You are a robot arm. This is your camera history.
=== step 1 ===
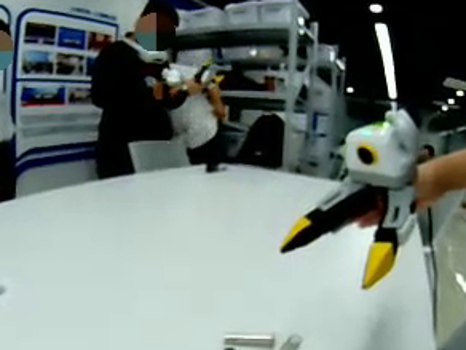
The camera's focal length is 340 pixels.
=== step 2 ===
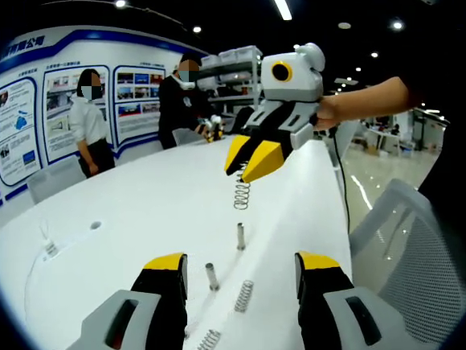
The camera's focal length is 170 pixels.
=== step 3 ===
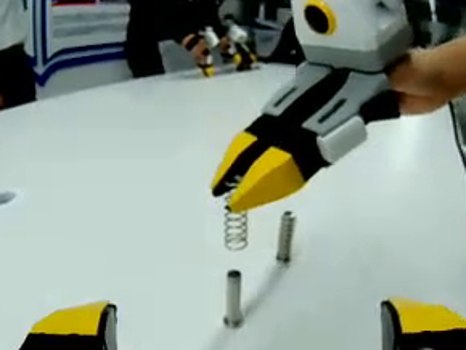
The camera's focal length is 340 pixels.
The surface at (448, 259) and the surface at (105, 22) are 2.620 m apart.
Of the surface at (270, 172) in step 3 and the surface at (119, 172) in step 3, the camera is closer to the surface at (270, 172) in step 3.
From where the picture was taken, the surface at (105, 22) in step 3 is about 2.275 m away.
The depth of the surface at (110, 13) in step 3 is 2.279 m.
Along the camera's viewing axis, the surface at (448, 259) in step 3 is 0.338 m out.
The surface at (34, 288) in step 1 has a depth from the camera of 0.426 m.
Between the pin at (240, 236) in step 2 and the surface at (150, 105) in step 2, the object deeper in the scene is the surface at (150, 105) in step 2.
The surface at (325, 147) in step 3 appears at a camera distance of 0.201 m.
